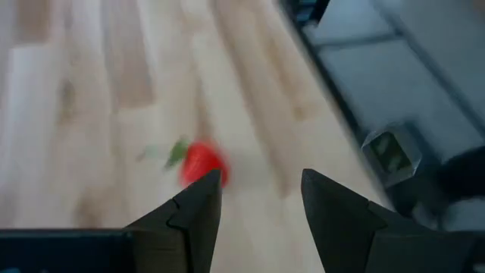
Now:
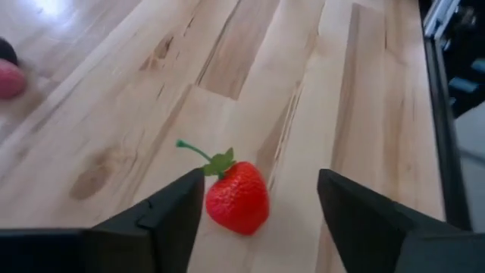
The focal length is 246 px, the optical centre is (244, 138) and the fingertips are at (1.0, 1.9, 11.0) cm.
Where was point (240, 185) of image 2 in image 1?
[202, 158]
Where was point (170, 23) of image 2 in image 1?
[53, 71]
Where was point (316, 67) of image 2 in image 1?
[199, 44]
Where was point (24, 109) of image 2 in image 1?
out of view
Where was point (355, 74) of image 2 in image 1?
[230, 35]
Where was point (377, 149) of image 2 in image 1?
[273, 82]
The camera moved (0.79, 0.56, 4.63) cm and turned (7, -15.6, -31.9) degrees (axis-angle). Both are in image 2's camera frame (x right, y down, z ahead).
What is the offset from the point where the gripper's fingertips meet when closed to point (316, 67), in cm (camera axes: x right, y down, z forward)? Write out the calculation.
Match in image 1: (199, 44)
Lens distortion: small
Without the rotation = (199, 44) rotated by (-7, 15.6, 31.9) degrees = (311, 84)
Shift in y = 84 - 67 = 17 px
Pixels from centre = 84 - 138 = -54 px
Depth = (focal length · move down - pixels from centre · move ahead) / shift = (246 · 0.56 - (-54) · 4.63) / 17 = (137.76 - (-250.02)) / 17 = 387.78 / 17 = 22.8 cm
Right of the camera = (x - centre x) · depth / focal length = (316 - 244) · 22.8 / 246 = 6.7 cm
Down from the camera = (y - centre y) · depth / focal length = (67 - 138) · 22.8 / 246 = -6.6 cm
Offset = (right, down, depth) - fingertips = (6.7, -6.6, 22.8) - (1.0, 1.9, 11.0) = (5.7, -8.5, 11.8) cm
Between the fingers? no
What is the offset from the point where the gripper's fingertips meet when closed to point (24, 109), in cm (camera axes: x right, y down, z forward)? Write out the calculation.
Match in image 1: out of view, so can't triangulate
Estimated depth ≈ 16.8 cm
Right of the camera ≈ -15.2 cm
Down from the camera ≈ -2.0 cm
Offset = (right, down, depth) - fingertips = (-15.2, -2.0, 16.8) - (1.0, 1.9, 11.0) = (-16.2, -3.9, 5.8) cm
Between the fingers? no
